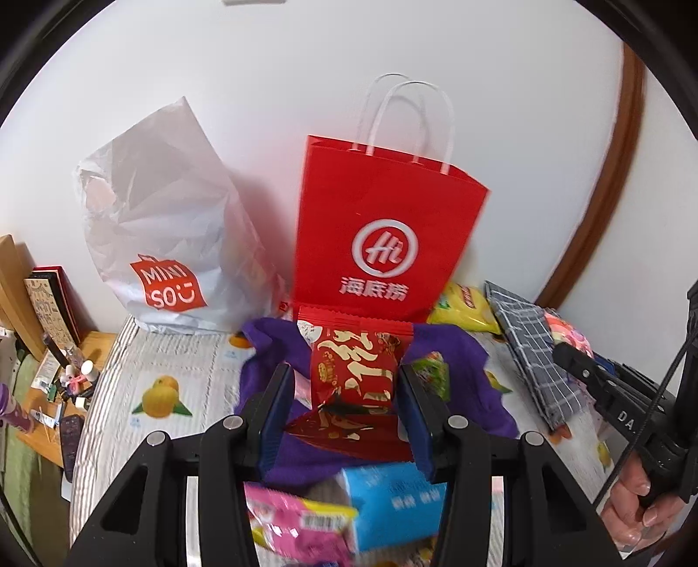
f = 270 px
Could you tell me how far apart the point at (460, 438) and the point at (265, 94) really are? Round it. Write numbers in words.
forty-one centimetres
Report the depth value at the point at (235, 343). Round it. Write numbers in words.
thirty-seven centimetres
So is the point at (515, 312) further from the camera than 20 centimetres, would you say? Reply YES or NO.
YES
When you look at this photo, can you tell me which of the two, the point at (460, 438) or the point at (556, 420), is positioned farther away from the camera that took it?
the point at (556, 420)
